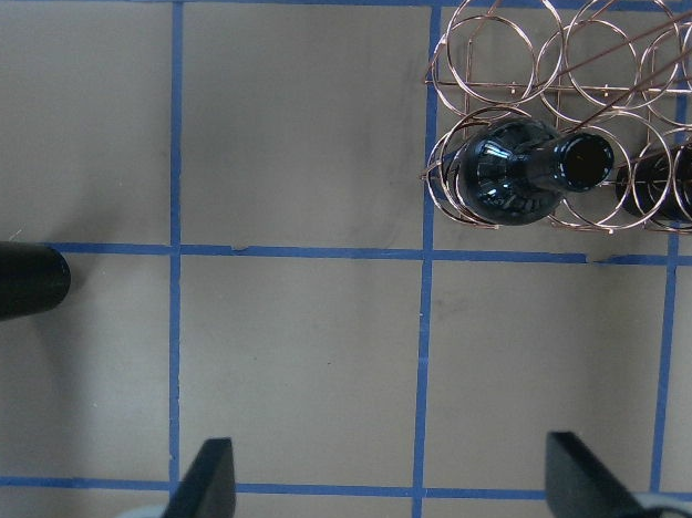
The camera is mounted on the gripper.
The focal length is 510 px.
Input: As seen in the photo, which lies farther from the camera: the spot at (x=246, y=207) or the spot at (x=534, y=130)?
Output: It would be the spot at (x=246, y=207).
Input: Find the distance between the spot at (x=153, y=246) and the camera.
Output: 50.0 centimetres, roughly.
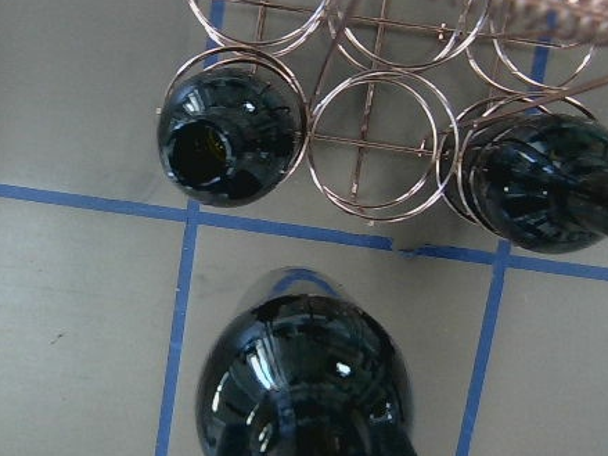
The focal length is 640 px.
Input: As seen in the photo, which lies farther from the camera: the spot at (x=269, y=397) or the spot at (x=213, y=76)?
Output: It would be the spot at (x=213, y=76).
Input: Find the distance between the spot at (x=259, y=251) and the camera.
Output: 49.3 centimetres, roughly.
